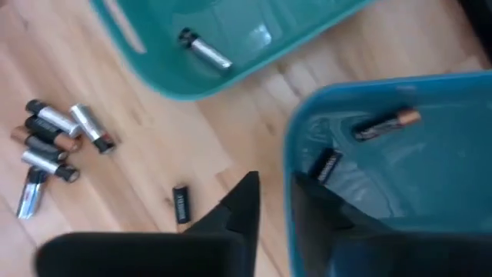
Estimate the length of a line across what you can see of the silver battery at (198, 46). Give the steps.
Actual size ~ 5.2 cm
Edges: (180, 32), (228, 69)
Apparent size = sqrt((228 - 180)**2 + (69 - 32)**2) = 61 px
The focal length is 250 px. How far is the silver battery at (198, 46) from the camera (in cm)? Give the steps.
Depth = focal length * actual size / apparent size = 250 * 5.2 / 61 = 21.3 cm
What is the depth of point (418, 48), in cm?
20.2
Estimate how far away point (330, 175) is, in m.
0.214
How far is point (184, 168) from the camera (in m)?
0.229
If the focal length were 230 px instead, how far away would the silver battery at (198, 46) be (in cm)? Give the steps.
Depth = focal length * actual size / apparent size = 230 * 5.2 / 61 = 19.6 cm
